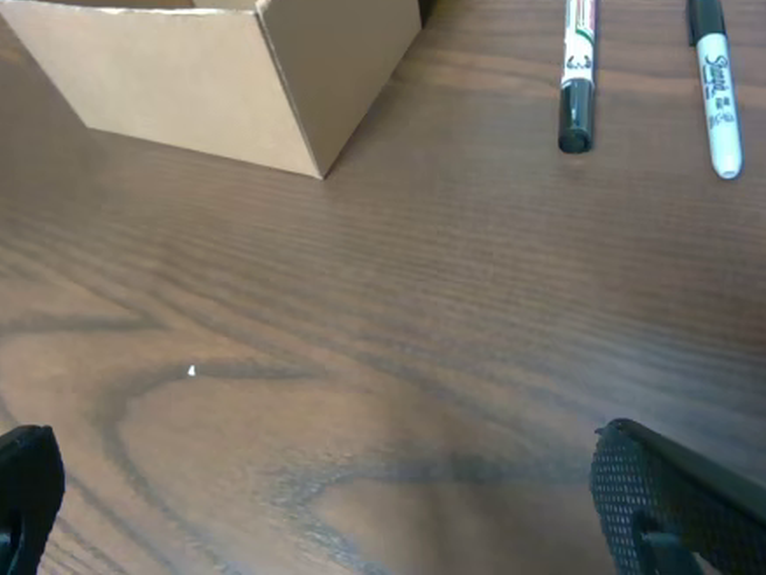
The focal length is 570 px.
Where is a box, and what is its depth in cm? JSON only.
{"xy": [217, 49], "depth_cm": 24.8}
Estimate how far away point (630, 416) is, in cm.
19.2
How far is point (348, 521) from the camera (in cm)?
19.6
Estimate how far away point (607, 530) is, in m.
0.091
